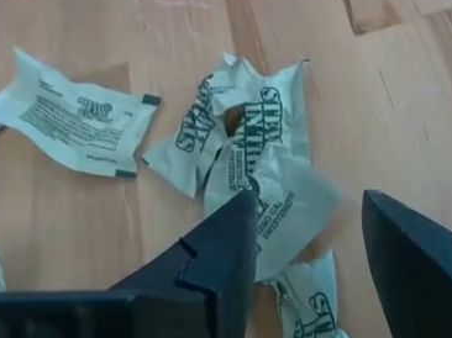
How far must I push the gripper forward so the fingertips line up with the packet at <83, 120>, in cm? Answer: 4.6 centimetres
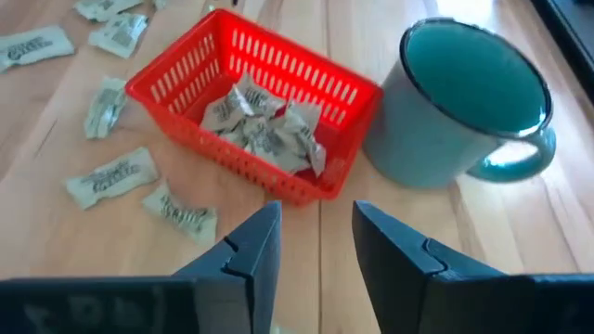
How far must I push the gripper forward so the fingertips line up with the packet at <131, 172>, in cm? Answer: 10.5 centimetres
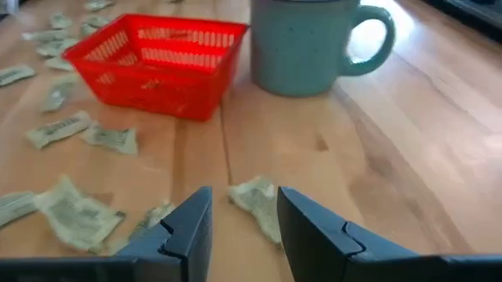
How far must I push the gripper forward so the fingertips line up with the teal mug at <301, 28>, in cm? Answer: 16.4 centimetres
